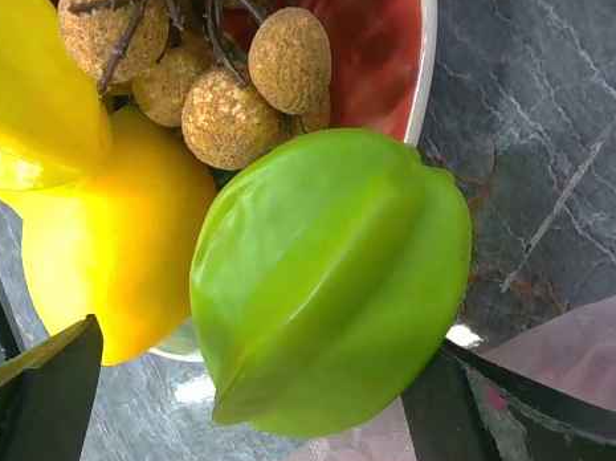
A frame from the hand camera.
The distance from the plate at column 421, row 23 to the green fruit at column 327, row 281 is 6.8 centimetres.
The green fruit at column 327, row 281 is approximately 6.4 centimetres in width.
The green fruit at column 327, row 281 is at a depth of 10.2 centimetres.
